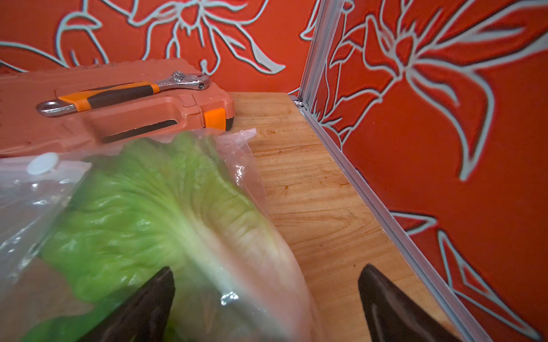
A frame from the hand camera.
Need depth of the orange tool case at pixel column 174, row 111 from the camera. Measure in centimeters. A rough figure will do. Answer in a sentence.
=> Looking through the camera, the orange tool case at pixel column 174, row 111 is about 28 cm away.
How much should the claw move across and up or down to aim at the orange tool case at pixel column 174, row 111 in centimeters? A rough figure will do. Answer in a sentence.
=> The alignment correction needed for the orange tool case at pixel column 174, row 111 in the tool frame is 14 cm left and 3 cm up.
